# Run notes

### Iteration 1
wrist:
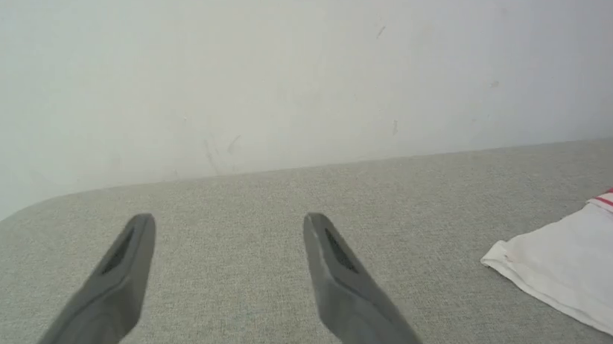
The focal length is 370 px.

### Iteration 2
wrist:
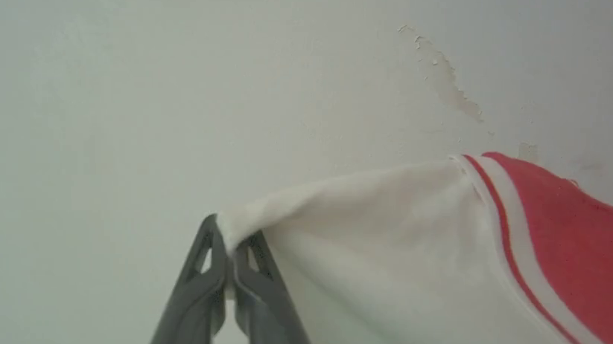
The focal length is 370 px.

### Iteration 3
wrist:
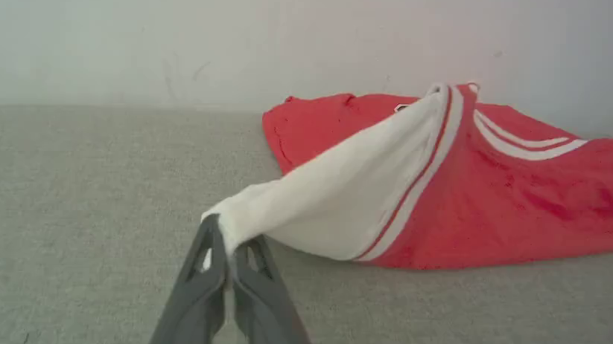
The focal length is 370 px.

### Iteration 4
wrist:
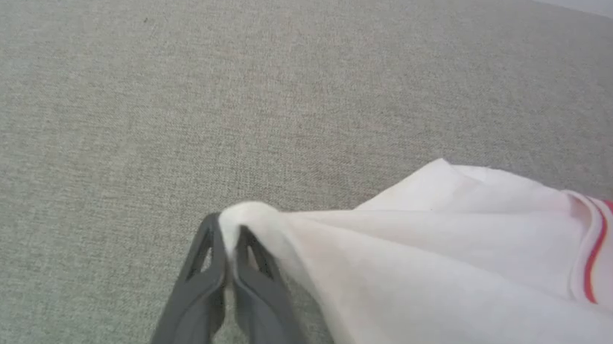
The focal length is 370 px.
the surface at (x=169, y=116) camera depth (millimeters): 167
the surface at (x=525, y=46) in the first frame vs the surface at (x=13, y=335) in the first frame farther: surface at (x=525, y=46) in the first frame
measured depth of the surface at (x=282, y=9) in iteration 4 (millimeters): 250
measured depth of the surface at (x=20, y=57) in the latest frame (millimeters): 178
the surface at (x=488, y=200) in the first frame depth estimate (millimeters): 335
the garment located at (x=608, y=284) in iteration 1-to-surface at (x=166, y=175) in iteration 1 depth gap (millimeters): 292
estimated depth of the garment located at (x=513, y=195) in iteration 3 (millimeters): 284
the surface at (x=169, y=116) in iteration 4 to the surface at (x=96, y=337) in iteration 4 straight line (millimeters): 99
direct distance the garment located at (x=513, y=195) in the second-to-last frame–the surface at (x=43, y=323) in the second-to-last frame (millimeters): 302
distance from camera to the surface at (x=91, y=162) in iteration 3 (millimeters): 258
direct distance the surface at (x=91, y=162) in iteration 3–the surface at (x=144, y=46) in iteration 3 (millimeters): 186
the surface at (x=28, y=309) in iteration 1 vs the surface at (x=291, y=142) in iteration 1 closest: surface at (x=28, y=309) in iteration 1
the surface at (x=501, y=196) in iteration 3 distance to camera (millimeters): 281
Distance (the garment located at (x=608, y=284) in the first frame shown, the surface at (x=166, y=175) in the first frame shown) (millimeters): 494
